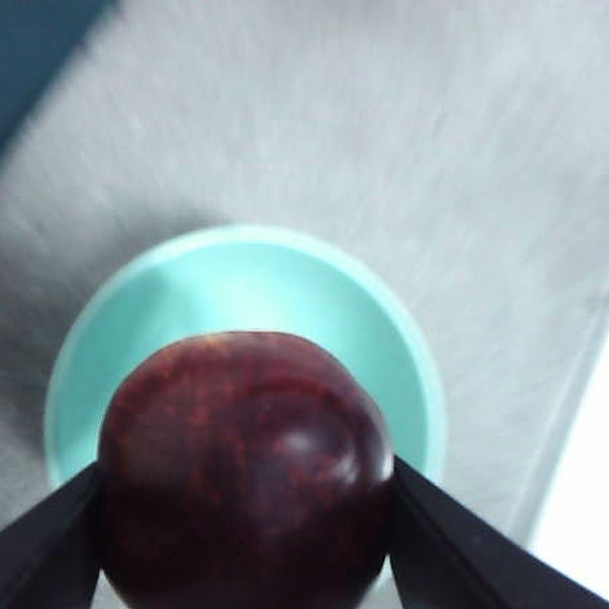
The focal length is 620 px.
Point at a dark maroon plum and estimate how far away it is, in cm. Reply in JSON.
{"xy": [247, 463], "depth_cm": 9.8}
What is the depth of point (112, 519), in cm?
10.7
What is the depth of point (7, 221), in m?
0.240
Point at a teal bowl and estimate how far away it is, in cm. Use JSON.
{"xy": [235, 275], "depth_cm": 22.1}
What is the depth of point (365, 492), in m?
0.103
